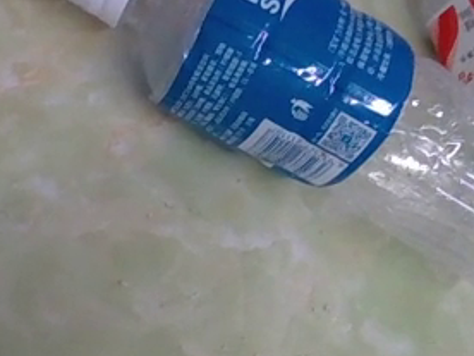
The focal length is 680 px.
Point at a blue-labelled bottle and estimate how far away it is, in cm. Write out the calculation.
Location: (255, 54)
Edges: (295, 178), (390, 29)
Span in the image = √((390 − 295)² + (178 − 29)²) = 177 px
True span ≈ 5.8 cm
Depth = focal length × true span ÷ span in the image = 680 × 5.8 ÷ 177 = 22.3 cm
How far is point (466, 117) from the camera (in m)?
0.224
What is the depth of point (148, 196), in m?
0.234
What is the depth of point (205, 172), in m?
0.248
